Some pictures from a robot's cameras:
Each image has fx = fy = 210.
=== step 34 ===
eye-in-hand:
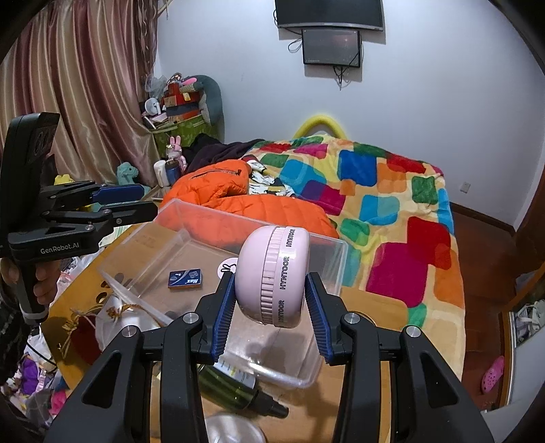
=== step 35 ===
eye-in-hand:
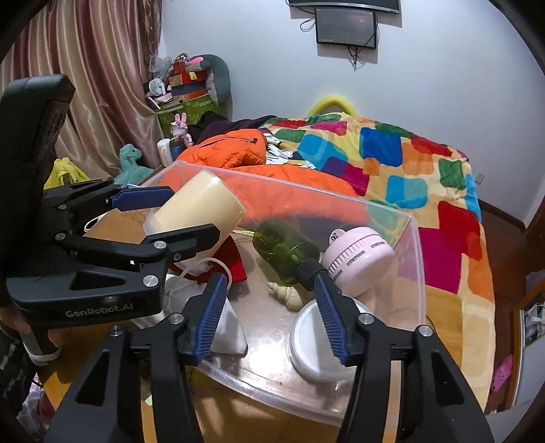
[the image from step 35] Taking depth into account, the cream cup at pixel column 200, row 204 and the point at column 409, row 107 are 157 cm apart.
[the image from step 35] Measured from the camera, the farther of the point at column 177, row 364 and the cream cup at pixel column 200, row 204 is the cream cup at pixel column 200, row 204.
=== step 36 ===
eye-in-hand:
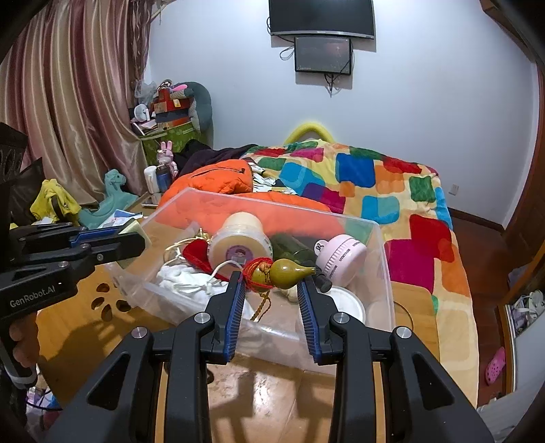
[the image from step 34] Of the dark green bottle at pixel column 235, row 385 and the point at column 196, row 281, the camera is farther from the point at column 196, row 281.
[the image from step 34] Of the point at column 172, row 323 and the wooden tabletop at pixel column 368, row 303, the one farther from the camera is the wooden tabletop at pixel column 368, row 303.
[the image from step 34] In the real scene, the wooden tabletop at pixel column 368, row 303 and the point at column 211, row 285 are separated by 21 cm, point to point.
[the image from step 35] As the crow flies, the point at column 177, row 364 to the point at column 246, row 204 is 18 cm.
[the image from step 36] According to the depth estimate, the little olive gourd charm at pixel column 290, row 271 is 11 cm from the camera.
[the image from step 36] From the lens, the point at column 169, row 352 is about 6 cm away.
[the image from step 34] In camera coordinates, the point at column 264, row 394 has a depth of 14 cm.
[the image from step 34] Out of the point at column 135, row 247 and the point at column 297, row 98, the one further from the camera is the point at column 297, row 98.
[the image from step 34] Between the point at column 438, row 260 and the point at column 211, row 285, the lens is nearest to the point at column 211, row 285.
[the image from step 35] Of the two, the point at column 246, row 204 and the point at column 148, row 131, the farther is the point at column 148, row 131.
